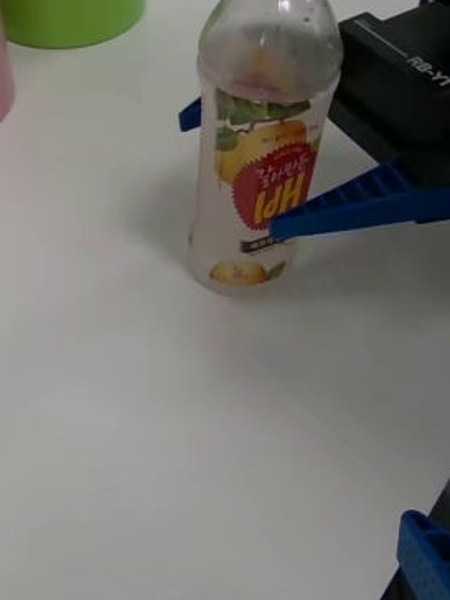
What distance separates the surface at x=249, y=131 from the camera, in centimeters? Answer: 30.9cm
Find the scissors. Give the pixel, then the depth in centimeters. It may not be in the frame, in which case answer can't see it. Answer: can't see it
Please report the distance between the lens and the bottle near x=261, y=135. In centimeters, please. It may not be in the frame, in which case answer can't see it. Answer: 31.1cm
